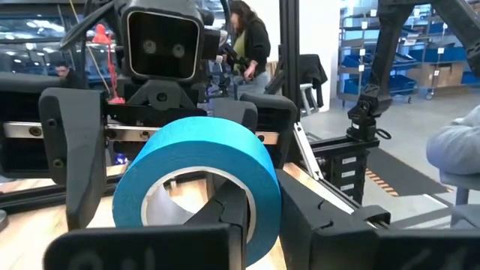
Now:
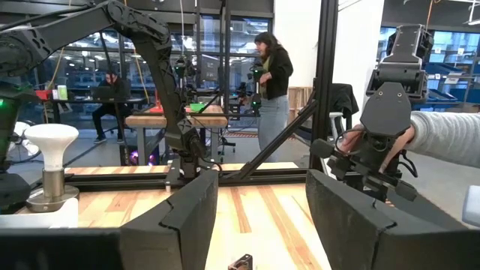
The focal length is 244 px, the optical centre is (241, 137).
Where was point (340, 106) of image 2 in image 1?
[310, 77]
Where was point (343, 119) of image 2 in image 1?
[313, 90]
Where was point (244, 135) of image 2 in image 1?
hidden
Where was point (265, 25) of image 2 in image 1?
out of view
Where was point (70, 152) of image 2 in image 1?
hidden
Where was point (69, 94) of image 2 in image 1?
hidden
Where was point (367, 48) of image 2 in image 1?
[329, 16]
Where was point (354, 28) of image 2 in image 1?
out of view
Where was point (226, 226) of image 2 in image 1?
hidden
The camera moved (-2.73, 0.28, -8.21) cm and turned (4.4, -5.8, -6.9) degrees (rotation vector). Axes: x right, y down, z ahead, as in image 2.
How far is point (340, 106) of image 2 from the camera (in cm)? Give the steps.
In image 1: (310, 77)
Lens distortion: small
With the camera's turn undone = (310, 77) rotated by (-4.4, 5.8, 6.9) degrees = (342, 105)
Parallax in x = 342 - 340 = 2 px, too small to triangulate
Estimated depth ≈ 260.5 cm
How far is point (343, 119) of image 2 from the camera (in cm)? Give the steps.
In image 1: (313, 90)
Lens distortion: small
With the camera's turn undone = (313, 90) rotated by (-4.4, 5.8, 6.9) degrees = (344, 118)
Parallax in x = 344 - 343 = 1 px, too small to triangulate
Estimated depth ≈ 281.9 cm
